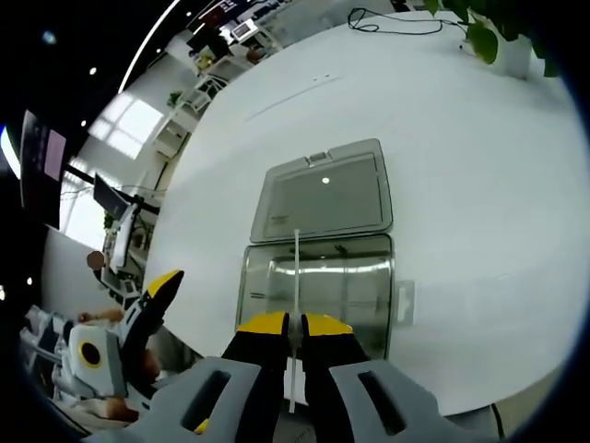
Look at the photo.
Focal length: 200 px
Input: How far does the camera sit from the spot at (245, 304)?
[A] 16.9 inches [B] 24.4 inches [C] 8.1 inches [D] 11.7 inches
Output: [C]
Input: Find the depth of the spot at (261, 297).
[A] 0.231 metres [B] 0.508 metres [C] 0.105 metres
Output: [A]
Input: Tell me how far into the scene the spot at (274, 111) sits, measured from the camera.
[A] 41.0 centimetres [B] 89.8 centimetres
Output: [A]
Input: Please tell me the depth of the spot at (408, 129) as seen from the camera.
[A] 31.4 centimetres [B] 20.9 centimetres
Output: [B]
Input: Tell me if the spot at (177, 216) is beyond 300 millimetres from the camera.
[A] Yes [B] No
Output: [A]
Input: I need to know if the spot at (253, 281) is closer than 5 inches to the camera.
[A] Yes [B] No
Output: [B]
